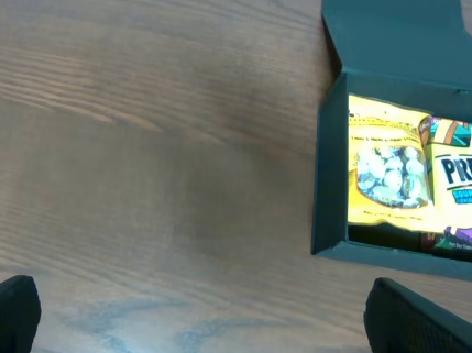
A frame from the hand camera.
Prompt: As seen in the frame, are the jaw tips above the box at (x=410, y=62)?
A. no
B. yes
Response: A.

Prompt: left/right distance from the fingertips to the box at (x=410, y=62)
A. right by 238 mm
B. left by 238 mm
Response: A.

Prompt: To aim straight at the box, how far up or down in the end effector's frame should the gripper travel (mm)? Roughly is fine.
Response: up by 6 mm

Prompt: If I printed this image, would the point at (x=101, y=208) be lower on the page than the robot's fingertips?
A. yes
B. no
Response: B.

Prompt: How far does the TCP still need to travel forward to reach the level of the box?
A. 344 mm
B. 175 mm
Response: A.

